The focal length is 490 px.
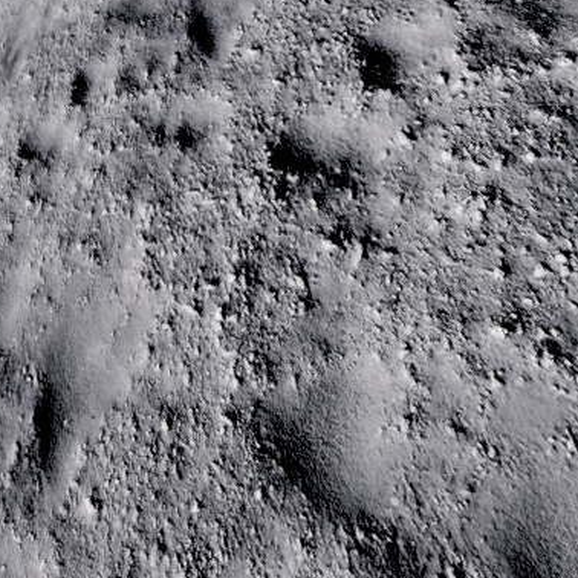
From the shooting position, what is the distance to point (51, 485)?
442cm

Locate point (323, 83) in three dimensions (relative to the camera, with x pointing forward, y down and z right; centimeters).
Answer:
(398, -178, 30)

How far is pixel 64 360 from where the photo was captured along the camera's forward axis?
476cm

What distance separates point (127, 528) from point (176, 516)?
1.48 feet

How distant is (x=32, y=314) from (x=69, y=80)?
3.14 metres

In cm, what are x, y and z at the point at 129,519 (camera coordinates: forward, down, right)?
(391, 160, -112)

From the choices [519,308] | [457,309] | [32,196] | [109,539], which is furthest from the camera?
[32,196]

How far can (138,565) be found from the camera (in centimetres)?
377

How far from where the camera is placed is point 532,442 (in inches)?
104

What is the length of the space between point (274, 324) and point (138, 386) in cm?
133

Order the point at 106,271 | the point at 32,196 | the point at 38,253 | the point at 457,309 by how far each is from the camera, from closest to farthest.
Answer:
the point at 457,309 → the point at 106,271 → the point at 38,253 → the point at 32,196

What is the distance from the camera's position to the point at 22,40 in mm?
7317

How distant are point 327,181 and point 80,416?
9.41 ft

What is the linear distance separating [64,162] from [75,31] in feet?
7.47

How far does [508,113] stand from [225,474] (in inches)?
122

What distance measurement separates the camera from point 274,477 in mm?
3374

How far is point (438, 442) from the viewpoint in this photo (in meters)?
2.88

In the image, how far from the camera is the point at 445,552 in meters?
2.75

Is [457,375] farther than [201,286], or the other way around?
[201,286]

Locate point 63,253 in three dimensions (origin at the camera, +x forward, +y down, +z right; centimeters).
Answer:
(525, -42, -232)

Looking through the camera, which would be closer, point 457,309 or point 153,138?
point 457,309

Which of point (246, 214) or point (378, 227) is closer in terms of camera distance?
point (378, 227)

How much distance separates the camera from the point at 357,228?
3.48 m
